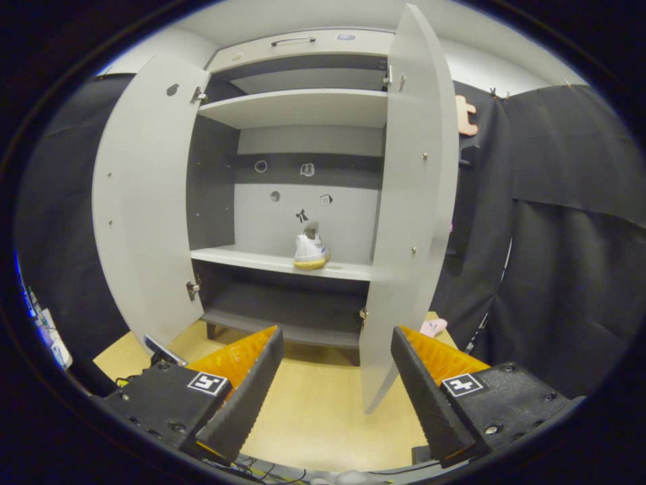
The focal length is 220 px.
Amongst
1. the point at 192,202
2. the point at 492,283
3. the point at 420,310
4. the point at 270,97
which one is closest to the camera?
the point at 420,310

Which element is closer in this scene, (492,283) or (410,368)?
(410,368)

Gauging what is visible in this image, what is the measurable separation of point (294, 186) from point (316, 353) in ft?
1.963

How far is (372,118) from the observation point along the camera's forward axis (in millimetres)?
497

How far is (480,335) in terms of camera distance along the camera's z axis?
90.6cm

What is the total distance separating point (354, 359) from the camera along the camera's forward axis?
1.777ft

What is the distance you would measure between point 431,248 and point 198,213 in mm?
576

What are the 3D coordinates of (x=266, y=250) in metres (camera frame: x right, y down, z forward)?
(-0.202, 0.031, 0.750)

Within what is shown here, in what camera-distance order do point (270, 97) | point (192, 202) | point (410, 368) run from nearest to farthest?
point (410, 368), point (270, 97), point (192, 202)

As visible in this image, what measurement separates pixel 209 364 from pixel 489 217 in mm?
1130

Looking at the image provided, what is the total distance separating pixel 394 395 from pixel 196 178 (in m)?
0.829

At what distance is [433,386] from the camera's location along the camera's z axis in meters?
0.065

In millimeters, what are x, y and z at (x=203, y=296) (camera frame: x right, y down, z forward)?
(-355, 175, 546)

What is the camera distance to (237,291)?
0.689 m

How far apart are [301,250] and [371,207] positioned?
12.72 inches

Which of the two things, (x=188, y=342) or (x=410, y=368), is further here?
(x=188, y=342)

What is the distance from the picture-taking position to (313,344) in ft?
1.558

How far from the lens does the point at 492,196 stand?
76.4cm

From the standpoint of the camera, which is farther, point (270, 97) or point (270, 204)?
point (270, 204)

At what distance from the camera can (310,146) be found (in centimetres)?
63.2

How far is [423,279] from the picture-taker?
0.502 feet

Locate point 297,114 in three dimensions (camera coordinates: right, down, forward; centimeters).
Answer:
(-7.8, -40.9, 50.5)

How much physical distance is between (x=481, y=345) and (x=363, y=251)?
104.5 centimetres
